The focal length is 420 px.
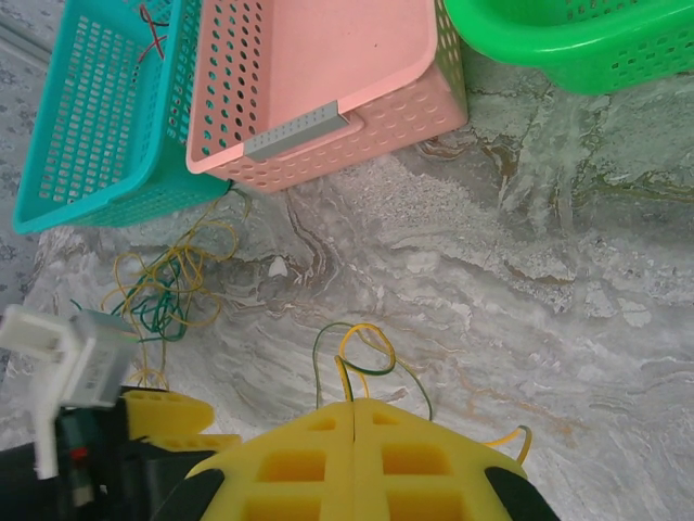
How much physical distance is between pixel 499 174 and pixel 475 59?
0.09 metres

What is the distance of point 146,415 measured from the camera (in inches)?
10.70

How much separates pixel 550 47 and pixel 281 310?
259mm

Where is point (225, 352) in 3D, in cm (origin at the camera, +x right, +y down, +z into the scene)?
(-10.9, 8.1, 37.5)

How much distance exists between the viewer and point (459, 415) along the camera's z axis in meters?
0.25

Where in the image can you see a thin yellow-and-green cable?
(369, 350)

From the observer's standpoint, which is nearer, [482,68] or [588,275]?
[588,275]

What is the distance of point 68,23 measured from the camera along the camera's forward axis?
51.8 cm

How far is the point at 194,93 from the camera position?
347 mm

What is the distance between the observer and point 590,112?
25.2cm

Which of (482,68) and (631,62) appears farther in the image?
(482,68)

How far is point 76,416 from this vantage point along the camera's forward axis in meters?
0.21

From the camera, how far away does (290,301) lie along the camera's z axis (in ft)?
1.14

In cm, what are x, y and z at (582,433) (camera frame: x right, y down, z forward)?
(12.1, 8.9, 21.6)

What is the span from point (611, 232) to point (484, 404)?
0.392ft

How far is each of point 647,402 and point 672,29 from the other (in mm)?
164

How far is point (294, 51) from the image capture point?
1.369 ft

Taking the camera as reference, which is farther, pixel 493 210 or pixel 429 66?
pixel 493 210
